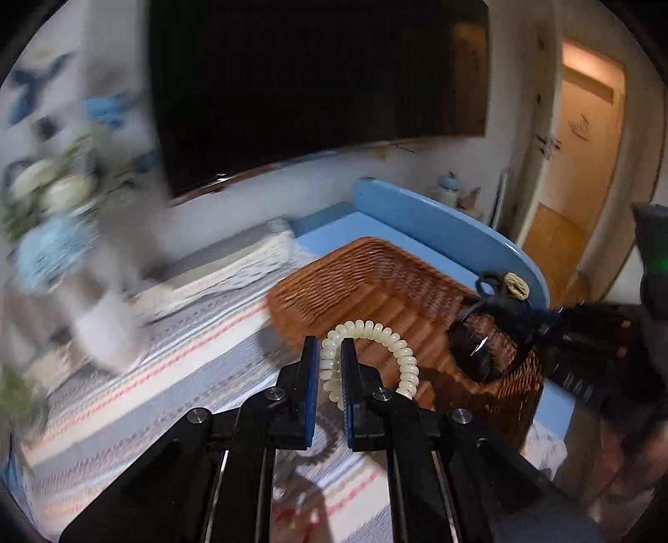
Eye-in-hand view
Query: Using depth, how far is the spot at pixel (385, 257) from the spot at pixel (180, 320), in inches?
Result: 12.1
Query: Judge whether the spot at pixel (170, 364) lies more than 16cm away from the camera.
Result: Yes
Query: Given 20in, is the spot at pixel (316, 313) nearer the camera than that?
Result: Yes
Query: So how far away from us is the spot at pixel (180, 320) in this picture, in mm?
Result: 321
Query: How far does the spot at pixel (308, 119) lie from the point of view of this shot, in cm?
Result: 29.4
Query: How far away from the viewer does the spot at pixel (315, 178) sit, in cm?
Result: 48.6
